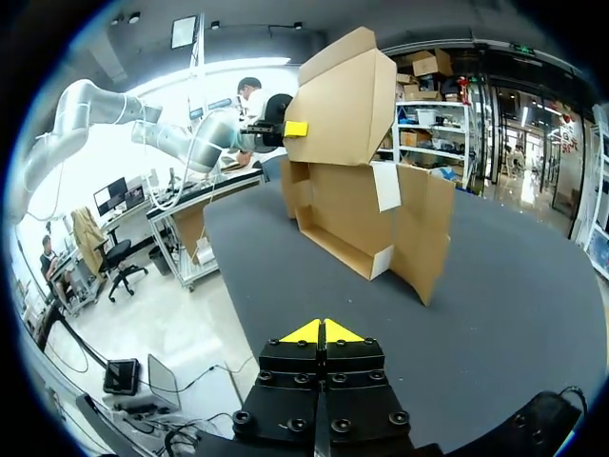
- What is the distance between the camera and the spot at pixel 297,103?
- 273 millimeters
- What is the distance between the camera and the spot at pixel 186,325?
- 1081 millimeters
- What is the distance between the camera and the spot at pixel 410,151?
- 2758 millimeters
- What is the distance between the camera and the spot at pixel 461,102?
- 1487 millimeters
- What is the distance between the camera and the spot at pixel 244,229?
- 428 millimeters
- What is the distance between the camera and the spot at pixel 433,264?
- 175 millimeters
